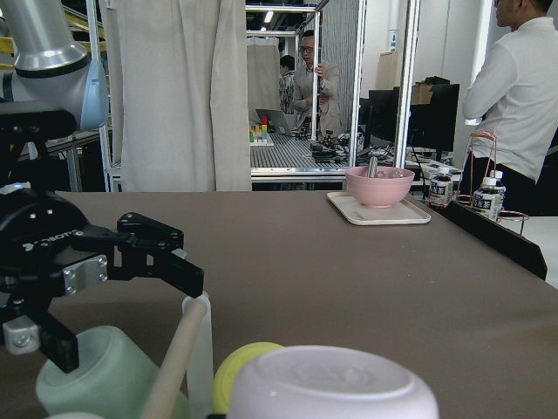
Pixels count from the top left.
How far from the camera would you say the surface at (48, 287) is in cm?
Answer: 24.7 cm
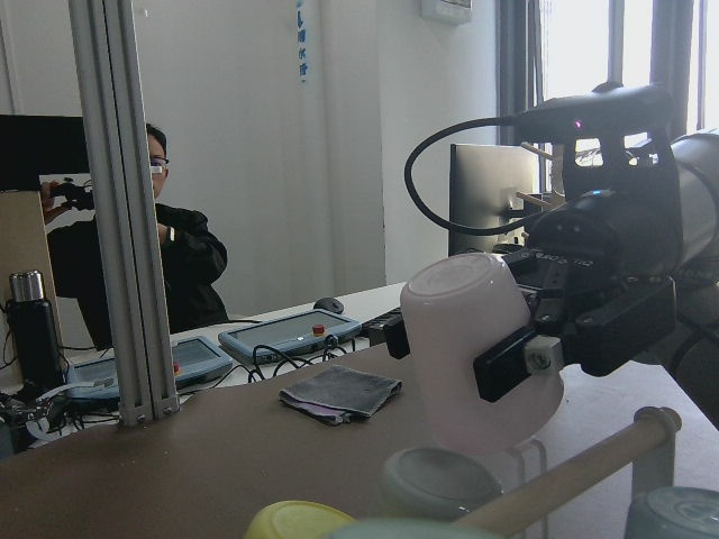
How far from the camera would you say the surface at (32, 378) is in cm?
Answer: 101.4 cm
